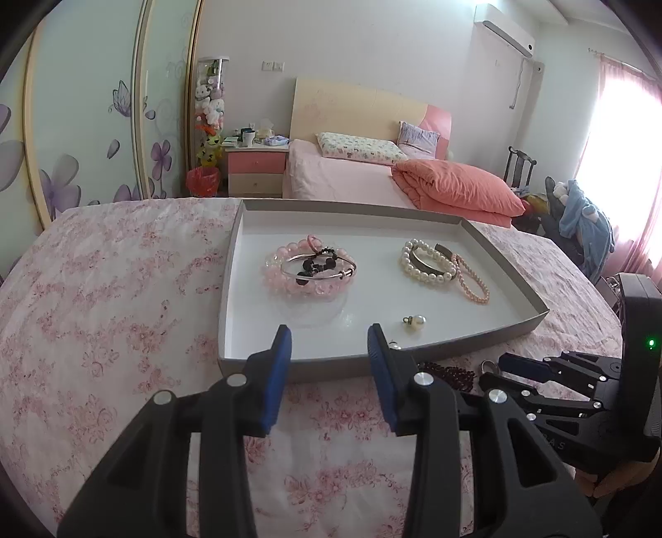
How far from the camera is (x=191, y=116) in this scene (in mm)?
1527

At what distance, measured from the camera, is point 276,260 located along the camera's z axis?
24.1 cm

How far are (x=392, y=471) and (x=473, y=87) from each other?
9.721 ft

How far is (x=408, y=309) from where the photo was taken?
229 mm

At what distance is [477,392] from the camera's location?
0.165 meters

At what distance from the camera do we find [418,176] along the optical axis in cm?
125.7

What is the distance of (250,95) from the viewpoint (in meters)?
1.632

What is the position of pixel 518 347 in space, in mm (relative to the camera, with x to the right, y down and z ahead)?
(201, 83, 207)

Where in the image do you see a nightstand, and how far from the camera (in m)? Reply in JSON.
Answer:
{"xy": [257, 170], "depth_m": 1.730}

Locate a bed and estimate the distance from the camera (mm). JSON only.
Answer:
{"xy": [352, 178], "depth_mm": 1387}

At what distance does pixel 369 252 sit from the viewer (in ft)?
0.949

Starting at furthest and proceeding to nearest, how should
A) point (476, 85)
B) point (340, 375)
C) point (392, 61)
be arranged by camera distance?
point (476, 85) > point (392, 61) > point (340, 375)

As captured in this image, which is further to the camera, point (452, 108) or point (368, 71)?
point (452, 108)

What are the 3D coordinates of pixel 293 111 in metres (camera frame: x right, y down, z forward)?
(-0.288, -1.264, 1.739)

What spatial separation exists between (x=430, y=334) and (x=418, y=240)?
13.2 cm

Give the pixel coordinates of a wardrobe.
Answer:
(83, 145)

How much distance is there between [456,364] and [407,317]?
0.209 ft

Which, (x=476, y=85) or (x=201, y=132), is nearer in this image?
(x=201, y=132)

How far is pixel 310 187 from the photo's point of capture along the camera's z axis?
1207mm

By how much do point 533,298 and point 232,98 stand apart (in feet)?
7.348
